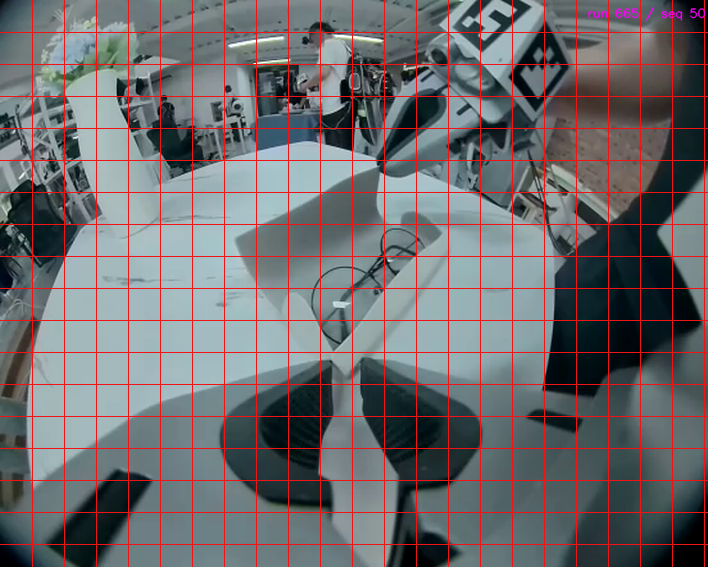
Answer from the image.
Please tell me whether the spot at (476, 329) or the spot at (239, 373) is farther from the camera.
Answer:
The spot at (476, 329) is the farther one.
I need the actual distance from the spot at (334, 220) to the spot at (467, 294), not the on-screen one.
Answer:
Best guess: 13.9 centimetres.
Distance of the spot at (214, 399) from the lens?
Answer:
It's about 10.7 centimetres away.
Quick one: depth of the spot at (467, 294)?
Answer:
That's 16.0 centimetres.
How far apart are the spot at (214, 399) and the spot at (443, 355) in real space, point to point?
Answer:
That's roughly 16.1 centimetres.
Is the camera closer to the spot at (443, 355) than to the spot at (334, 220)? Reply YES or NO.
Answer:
YES
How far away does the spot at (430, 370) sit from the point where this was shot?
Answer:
Depth: 11.7 centimetres.
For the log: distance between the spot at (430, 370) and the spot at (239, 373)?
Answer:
About 12.2 centimetres, straight-line.
